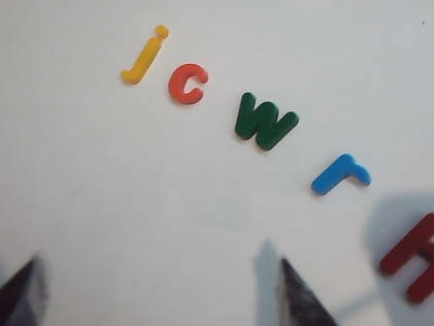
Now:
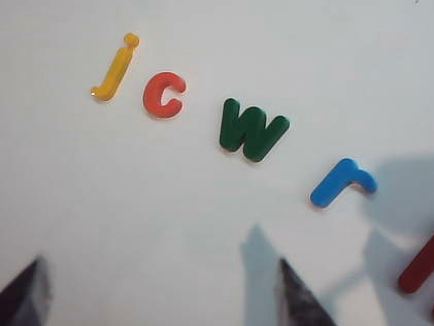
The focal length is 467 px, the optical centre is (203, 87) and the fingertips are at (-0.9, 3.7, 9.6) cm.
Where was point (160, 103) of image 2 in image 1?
[183, 91]
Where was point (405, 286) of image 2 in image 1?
[386, 269]
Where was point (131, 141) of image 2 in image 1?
[154, 123]
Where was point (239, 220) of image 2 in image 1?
[246, 202]
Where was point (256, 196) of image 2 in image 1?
[263, 182]
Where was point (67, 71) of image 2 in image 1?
[99, 55]
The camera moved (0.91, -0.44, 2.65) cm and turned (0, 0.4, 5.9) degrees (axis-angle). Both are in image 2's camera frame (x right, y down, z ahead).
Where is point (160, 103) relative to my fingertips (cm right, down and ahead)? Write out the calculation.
In image 1: (183, 91)
Lens distortion: small
Corrected for the turn = (183, 91) rotated by (0, -0.4, -5.9) degrees = (180, 93)
Parallax in x = 180 - 160 = 20 px
Pixels from centre = 180 - 203 = -23 px
Depth = (focal length * move right - pixels from centre * move ahead) / parallax = (467 * 0.91 - (-23) * 2.65) / 20 = (424.97 - (-60.95)) / 20 = 485.92 / 20 = 24.3 cm
Right of the camera = (x - centre x) * depth / focal length = (160 - 203) * 24.3 / 467 = -2.2 cm
Down from the camera = (y - centre y) * depth / focal length = (103 - 87) * 24.3 / 467 = 0.8 cm
Offset = (right, down, depth) - fingertips = (-2.2, 0.8, 24.3) - (-0.9, 3.7, 9.6) = (-1.3, -2.9, 14.7) cm
Would closing now pinch that exact spot? no
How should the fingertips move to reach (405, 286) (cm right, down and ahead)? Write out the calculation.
In image 1: (386, 269)
Lens distortion: small
Corrected for the turn = (386, 269) rotated by (0, -0.4, -5.9) degrees = (400, 249)
Parallax in y = 249 - 286 = -37 px
Pixels from centre = 249 - 87 = 162 px
Depth = (focal length * move down - pixels from centre * move ahead) / parallax = (467 * (-0.44) - 162 * 2.65) / (-37) = (-205.48 - 429.3) / (-37) = -634.78 / (-37) = 17.2 cm
Right of the camera = (x - centre x) * depth / focal length = (405 - 203) * 17.2 / 467 = 7.4 cm
Down from the camera = (y - centre y) * depth / focal length = (286 - 87) * 17.2 / 467 = 7.3 cm
Offset = (right, down, depth) - fingertips = (7.4, 7.3, 17.2) - (-0.9, 3.7, 9.6) = (8.3, 3.6, 7.6) cm
Would closing now pinch that exact spot? no
